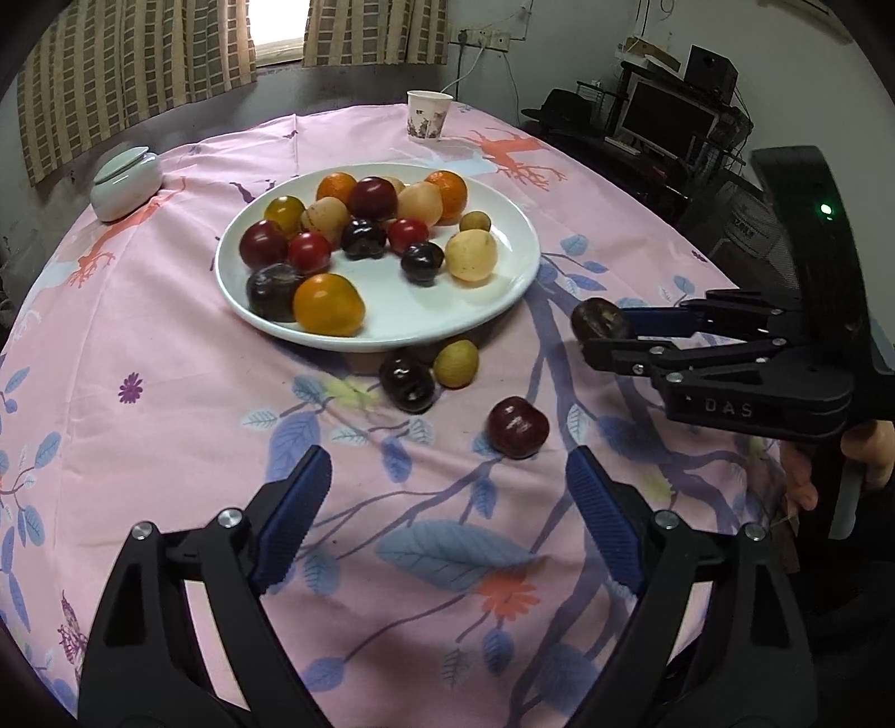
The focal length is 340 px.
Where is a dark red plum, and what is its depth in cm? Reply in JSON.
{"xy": [518, 429], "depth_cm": 16.5}
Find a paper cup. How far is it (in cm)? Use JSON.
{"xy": [428, 115], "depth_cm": 43.0}
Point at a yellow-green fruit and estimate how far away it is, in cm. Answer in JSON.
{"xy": [457, 364], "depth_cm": 18.9}
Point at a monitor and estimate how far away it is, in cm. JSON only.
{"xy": [666, 121], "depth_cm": 96.7}
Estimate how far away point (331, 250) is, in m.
0.236
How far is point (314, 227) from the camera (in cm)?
23.3
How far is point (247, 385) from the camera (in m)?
0.182
